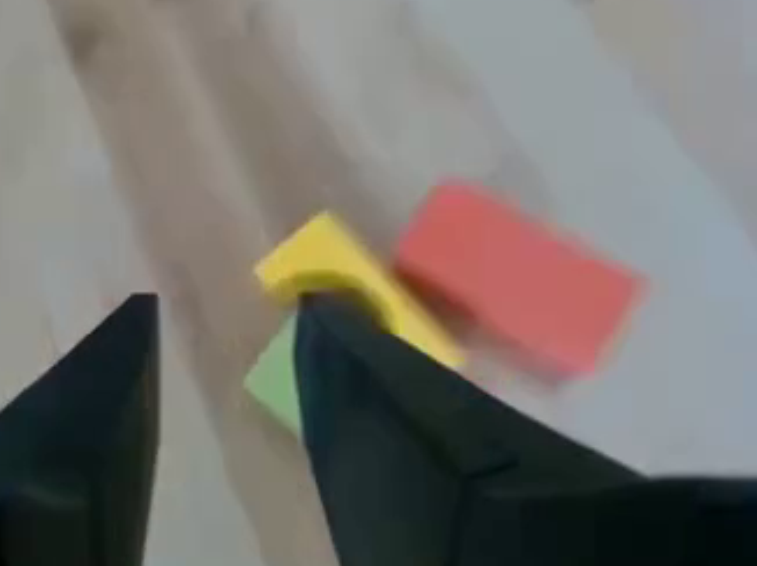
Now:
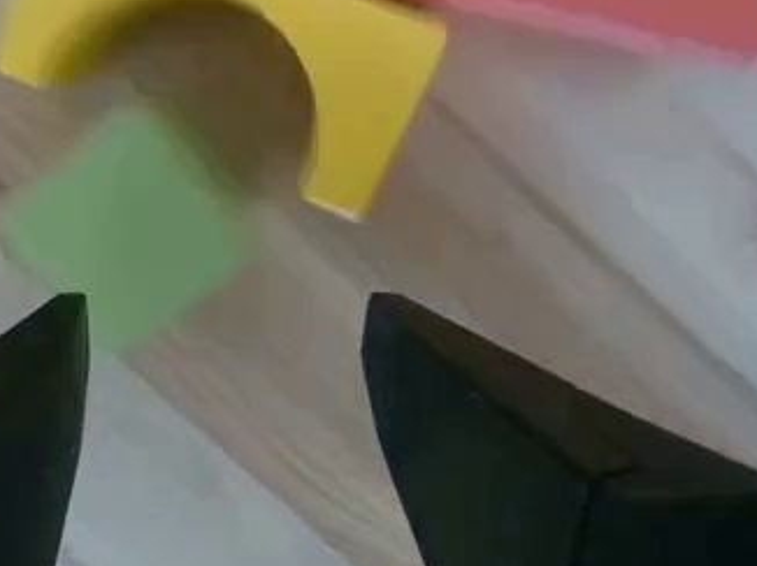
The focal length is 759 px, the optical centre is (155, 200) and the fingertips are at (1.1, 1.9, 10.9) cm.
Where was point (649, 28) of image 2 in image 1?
[543, 340]
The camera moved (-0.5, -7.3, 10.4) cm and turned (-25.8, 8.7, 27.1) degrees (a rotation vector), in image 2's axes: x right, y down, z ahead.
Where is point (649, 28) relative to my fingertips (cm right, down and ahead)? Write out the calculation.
In image 1: (543, 340)
Lens distortion: small
With the camera's turn undone = (543, 340) rotated by (25.8, -8.7, -27.1) degrees = (370, -164)
Shift in x = 370 − 649 = -279 px
Pixels from centre = 370 − 155 = 215 px
Depth = (focal length × move right − pixels from centre × move ahead) ÷ shift = (759 × (-0.5) − 215 × 10.4) ÷ (-279) = (-379.5 − 2236) ÷ (-279) = -2615.5 ÷ (-279) = 9.4 cm
Right of the camera = (x − centre x) × depth ÷ focal length = (649 − 155) × 9.4 ÷ 759 = 6.1 cm
Down from the camera = (y − centre y) × depth ÷ focal length = (28 − 200) × 9.4 ÷ 759 = -2.1 cm
From the fingertips = (right, down, depth) − fingertips = (6.1, -2.1, 9.4) − (1.1, 1.9, 10.9) = (5.0, -4.0, -1.5) cm
Would closing now pinch that exact spot? no
